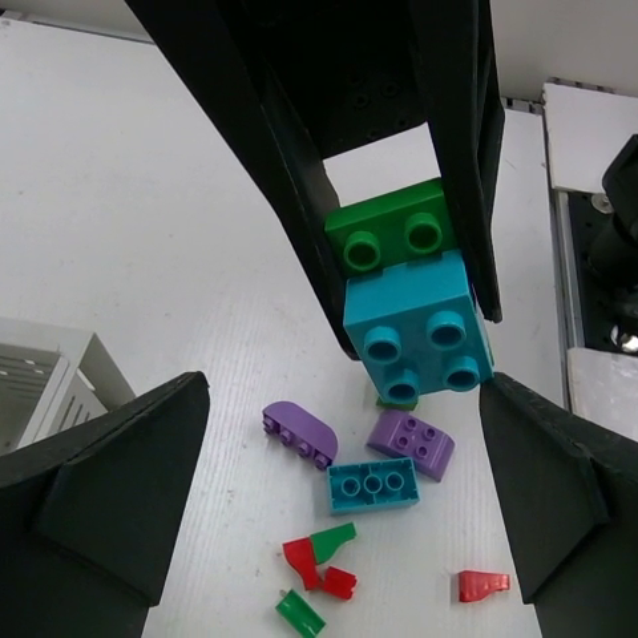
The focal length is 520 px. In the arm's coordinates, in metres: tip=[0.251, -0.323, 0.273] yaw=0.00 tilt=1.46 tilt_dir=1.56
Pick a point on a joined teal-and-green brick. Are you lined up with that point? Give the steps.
Joined teal-and-green brick: pixel (399, 226)
Where the gripper would land if it went straight down: (339, 383)
Offset right in the picture ≈ 0.012 m
Offset up in the picture ≈ 0.024 m
Picture right, in the arm's axes = (cos(yaw), sin(yaw)) = (cos(0.00), sin(0.00)) = (1.000, 0.000)
Picture up, in the arm's axes = (-sin(yaw), cos(yaw)) = (0.000, 1.000)
Move = offset right · picture right + offset up · picture up = 0.012 · (1.000, 0.000) + 0.024 · (0.000, 1.000) = (0.012, 0.024) m
Target = tip + move = (0.251, -0.323) + (0.012, 0.024) = (0.263, -0.299) m
Length of the move = √(0.012² + 0.024²) = 0.027 m
Lined up (within 0.02 m)? 0.027 ≥ 0.02, so no
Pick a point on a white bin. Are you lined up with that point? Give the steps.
White bin: pixel (12, 382)
Where the gripper would land if it went straight down: (339, 383)
Offset right in the picture ≈ -0.201 m
Offset up in the picture ≈ 0.083 m
Picture right, in the arm's axes = (cos(yaw), sin(yaw)) = (cos(0.00), sin(0.00)) = (1.000, 0.000)
Picture up, in the arm's axes = (-sin(yaw), cos(yaw)) = (0.000, 1.000)
Move = offset right · picture right + offset up · picture up = -0.201 · (1.000, 0.000) + 0.083 · (0.000, 1.000) = (-0.201, 0.083) m
Target = tip + move = (0.251, -0.323) + (-0.201, 0.083) = (0.050, -0.240) m
Length of the move = √((-0.201)² + 0.083²) = 0.217 m
Lined up (within 0.02 m)? 0.217 ≥ 0.02, so no
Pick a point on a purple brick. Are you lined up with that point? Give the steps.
Purple brick: pixel (402, 435)
Where the gripper would land if it went straight down: (339, 383)
Offset right in the picture ≈ 0.059 m
Offset up in the picture ≈ 0.077 m, after correcting for the viewing angle (in raw pixels, the point is below the landing spot)
Picture right, in the arm's axes = (cos(yaw), sin(yaw)) = (cos(0.00), sin(0.00)) = (1.000, 0.000)
Picture up, in the arm's axes = (-sin(yaw), cos(yaw)) = (0.000, 1.000)
Move = offset right · picture right + offset up · picture up = 0.059 · (1.000, 0.000) + 0.077 · (0.000, 1.000) = (0.059, 0.077) m
Target = tip + move = (0.251, -0.323) + (0.059, 0.077) = (0.310, -0.246) m
Length of the move = √(0.059² + 0.077²) = 0.097 m
Lined up (within 0.02 m)? 0.097 ≥ 0.02, so no
